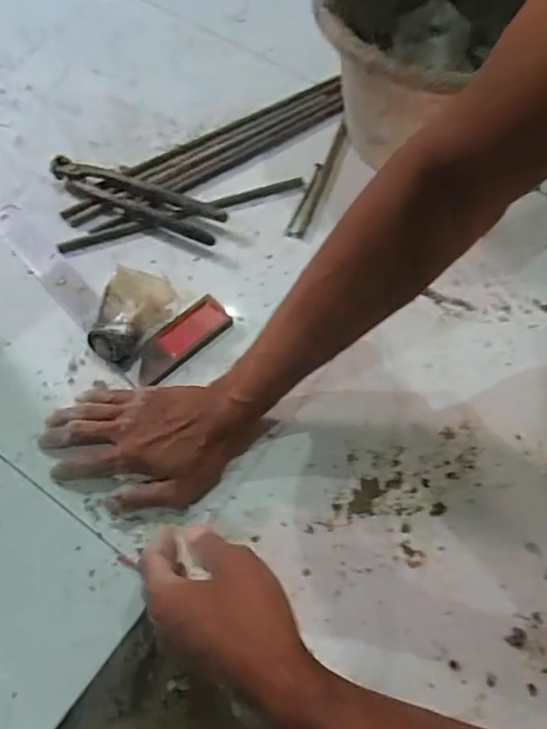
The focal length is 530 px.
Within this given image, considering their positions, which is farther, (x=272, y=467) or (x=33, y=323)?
(x=33, y=323)

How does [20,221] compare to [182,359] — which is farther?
[20,221]

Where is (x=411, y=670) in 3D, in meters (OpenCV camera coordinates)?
(0.116, 0.259, 0.426)

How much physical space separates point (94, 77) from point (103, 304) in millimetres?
376

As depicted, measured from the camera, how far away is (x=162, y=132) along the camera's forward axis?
69.7cm

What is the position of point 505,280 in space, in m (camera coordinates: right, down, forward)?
(0.257, -0.091, 0.605)

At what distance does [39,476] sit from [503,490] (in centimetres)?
44.5

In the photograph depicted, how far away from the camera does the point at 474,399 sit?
1.757 feet

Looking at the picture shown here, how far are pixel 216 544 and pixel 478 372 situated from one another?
1.107ft

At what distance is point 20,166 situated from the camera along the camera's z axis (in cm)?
66.6

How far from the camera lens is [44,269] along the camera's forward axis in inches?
23.74

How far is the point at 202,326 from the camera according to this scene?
559 millimetres

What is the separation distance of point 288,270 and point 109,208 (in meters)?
0.223

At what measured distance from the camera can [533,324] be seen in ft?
1.895

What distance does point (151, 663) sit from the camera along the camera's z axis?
1.459ft

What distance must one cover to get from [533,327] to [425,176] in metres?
0.297

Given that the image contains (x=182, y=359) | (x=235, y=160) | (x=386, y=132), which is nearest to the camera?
(x=182, y=359)

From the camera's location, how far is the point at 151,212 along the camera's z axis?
629mm

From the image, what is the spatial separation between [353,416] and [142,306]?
0.783 feet

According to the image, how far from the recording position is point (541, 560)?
46.3cm

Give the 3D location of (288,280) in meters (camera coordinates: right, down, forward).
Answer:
(0.016, -0.092, 0.605)

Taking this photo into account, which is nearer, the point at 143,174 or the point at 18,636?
the point at 18,636

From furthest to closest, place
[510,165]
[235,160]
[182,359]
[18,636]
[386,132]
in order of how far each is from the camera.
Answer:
1. [235,160]
2. [386,132]
3. [182,359]
4. [18,636]
5. [510,165]
